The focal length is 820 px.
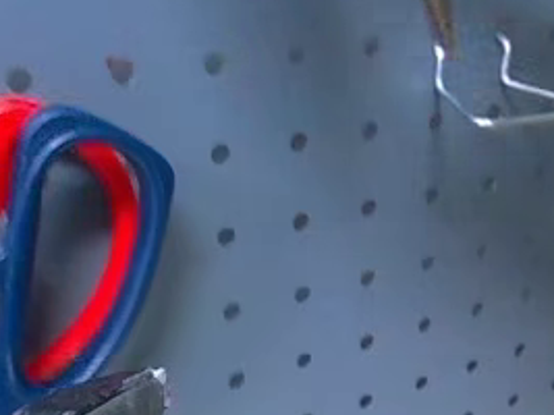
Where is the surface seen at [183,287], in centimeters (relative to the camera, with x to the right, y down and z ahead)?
(-2.7, 2.4, 24.3)

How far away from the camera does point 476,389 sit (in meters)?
0.316

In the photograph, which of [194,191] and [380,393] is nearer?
[194,191]

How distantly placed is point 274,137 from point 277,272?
0.042 m

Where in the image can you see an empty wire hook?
(536, 117)

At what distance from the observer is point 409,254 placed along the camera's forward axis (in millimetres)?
279

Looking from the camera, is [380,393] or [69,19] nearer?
[69,19]

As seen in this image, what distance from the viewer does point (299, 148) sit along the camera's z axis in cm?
24.7

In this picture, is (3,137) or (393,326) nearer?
(3,137)

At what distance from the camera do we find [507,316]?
1.019 feet

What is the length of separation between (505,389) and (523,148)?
10.3 centimetres

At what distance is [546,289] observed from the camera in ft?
1.038

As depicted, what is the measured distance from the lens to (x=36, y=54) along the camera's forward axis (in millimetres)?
208

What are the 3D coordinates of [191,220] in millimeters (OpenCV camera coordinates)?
(-24, 4, 238)

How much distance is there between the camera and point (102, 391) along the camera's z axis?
95mm

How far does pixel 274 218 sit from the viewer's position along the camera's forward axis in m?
0.250

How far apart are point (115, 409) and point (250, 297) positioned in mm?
165

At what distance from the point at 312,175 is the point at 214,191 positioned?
0.103ft
